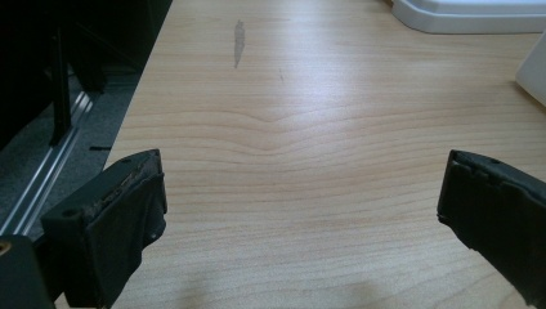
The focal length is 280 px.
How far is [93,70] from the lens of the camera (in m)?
1.24

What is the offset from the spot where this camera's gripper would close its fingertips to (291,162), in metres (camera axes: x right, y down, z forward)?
(0.003, 0.004, 0.086)

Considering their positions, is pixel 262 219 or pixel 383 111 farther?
pixel 383 111

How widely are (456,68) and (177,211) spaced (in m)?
0.32

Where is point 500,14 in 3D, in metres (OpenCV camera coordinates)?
(0.283, -0.174, 0.346)

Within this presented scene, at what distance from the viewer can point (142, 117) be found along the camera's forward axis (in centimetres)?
21.8

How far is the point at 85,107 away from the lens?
1.31 meters

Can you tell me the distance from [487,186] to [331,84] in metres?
0.20

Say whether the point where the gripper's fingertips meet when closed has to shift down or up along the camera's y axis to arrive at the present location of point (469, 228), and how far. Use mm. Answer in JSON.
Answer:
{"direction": "down", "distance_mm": 21}

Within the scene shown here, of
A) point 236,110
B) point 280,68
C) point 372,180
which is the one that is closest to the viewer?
point 372,180

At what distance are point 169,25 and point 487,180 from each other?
350 millimetres

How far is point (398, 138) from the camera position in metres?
0.22

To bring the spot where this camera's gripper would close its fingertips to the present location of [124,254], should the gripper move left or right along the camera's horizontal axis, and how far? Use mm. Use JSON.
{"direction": "left", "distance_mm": 47}

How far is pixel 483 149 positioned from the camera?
0.716ft

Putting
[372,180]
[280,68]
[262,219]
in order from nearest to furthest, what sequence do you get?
[262,219] < [372,180] < [280,68]

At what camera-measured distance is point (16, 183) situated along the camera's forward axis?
1035 millimetres

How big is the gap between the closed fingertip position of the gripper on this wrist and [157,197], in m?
0.05

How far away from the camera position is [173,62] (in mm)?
274

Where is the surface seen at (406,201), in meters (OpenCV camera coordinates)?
(0.086, 0.030, 0.181)

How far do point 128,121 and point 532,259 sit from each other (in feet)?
0.77

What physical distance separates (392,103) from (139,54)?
56.53 inches

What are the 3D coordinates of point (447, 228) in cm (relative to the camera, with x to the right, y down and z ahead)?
(10.6, 4.5, 16.8)

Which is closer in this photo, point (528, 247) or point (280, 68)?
point (528, 247)

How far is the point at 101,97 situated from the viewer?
56.66 inches

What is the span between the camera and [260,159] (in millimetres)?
198

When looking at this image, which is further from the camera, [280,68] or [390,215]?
[280,68]

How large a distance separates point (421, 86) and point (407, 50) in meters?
0.07
